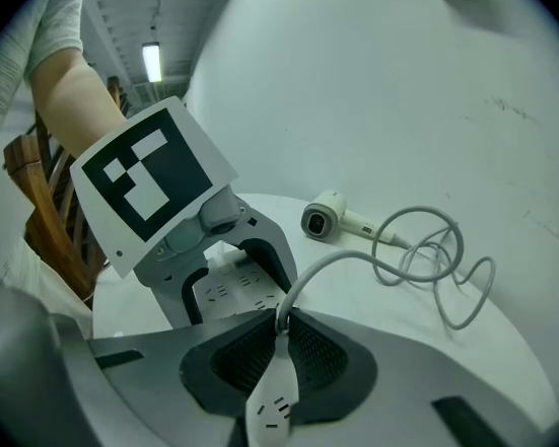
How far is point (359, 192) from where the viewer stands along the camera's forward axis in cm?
35.0

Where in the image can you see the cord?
(416, 247)

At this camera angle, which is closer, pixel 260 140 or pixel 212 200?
pixel 212 200

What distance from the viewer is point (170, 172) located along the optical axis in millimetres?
86

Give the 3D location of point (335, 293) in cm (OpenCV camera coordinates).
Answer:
(7.5, 9.4, 18.7)

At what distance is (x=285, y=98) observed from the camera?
447 millimetres

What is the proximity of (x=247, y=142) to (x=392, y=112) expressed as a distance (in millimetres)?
684

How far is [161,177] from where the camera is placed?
83 mm

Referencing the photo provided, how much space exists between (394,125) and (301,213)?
0.294 meters

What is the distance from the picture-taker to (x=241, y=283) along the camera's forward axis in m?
0.169

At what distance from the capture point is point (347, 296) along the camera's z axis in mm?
181

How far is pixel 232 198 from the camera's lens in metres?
0.114

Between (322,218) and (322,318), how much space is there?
22.0 cm

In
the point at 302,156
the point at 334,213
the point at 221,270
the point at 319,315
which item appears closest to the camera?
the point at 319,315

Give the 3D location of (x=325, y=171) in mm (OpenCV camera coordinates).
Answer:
(132, -151, 422)

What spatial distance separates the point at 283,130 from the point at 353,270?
51.4 cm

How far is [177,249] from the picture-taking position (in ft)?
0.361

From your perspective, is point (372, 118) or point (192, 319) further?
point (372, 118)
